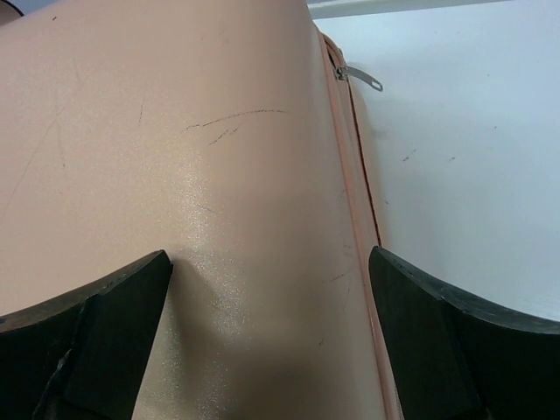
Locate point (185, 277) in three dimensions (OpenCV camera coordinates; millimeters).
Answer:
(-42, 28, 150)

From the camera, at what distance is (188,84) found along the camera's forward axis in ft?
0.571

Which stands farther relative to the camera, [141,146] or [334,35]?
[334,35]

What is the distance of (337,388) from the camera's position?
0.136 m

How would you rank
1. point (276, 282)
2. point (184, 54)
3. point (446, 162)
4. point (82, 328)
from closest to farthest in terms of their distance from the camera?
1. point (82, 328)
2. point (276, 282)
3. point (184, 54)
4. point (446, 162)

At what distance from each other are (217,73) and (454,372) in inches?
6.22

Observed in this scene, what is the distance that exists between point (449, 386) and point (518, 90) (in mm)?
345

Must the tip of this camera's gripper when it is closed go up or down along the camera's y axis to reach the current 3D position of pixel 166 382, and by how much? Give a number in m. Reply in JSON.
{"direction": "down", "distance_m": 0.053}

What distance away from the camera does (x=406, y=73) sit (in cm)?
39.2

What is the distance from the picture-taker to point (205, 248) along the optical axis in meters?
0.150

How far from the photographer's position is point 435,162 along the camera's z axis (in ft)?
1.130

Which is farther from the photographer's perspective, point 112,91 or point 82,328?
point 112,91

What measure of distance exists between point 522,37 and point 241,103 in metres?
0.332

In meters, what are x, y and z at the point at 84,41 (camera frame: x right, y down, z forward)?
(-0.119, -0.103, 0.207)

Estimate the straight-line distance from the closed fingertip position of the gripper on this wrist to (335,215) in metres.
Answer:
0.037

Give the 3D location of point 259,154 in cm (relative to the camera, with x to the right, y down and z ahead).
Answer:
(-1.0, -2.6, 15.8)

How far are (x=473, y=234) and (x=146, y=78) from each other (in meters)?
0.287

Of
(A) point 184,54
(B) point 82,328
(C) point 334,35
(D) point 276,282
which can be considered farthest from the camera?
(C) point 334,35

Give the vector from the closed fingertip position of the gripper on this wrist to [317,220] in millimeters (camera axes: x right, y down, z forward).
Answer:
(21, -15, 5)

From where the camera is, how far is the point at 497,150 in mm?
317

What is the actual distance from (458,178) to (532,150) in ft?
0.206

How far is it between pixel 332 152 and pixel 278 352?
0.100m

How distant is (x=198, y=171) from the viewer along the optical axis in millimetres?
160

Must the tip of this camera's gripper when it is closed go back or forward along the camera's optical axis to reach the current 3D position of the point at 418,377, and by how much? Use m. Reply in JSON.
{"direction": "back", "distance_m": 0.050}

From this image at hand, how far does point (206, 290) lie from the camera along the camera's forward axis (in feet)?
0.479

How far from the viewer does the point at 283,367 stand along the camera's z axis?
0.442 ft

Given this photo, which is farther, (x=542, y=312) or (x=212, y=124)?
(x=542, y=312)
